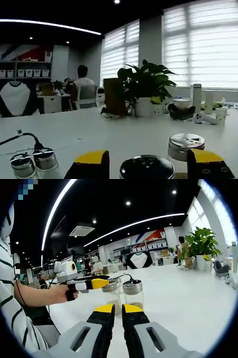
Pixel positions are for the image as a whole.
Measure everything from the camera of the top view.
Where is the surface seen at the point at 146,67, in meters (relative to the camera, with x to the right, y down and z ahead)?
(0.175, -0.138, 0.829)

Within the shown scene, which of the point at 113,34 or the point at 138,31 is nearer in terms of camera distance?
the point at 138,31

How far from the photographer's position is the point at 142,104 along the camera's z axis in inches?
31.08

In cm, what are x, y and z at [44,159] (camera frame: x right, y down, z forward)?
(-12.9, 10.8, 17.0)

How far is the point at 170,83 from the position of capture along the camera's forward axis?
0.77m

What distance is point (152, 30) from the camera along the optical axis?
2.70 metres

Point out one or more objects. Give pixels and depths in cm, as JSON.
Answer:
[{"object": "white table", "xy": [101, 132], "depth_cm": 54.9}]

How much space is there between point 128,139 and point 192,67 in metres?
2.10

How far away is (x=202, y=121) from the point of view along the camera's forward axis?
0.61m

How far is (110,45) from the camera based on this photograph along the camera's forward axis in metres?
4.05

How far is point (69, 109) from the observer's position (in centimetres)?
270.5

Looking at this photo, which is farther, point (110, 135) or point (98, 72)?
point (98, 72)

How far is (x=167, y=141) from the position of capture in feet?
1.36

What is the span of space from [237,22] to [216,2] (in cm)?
57.5

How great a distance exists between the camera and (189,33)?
6.793ft

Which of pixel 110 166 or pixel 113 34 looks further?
pixel 113 34

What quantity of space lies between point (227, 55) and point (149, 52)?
1.64 meters

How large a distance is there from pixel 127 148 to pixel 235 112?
90.0 cm
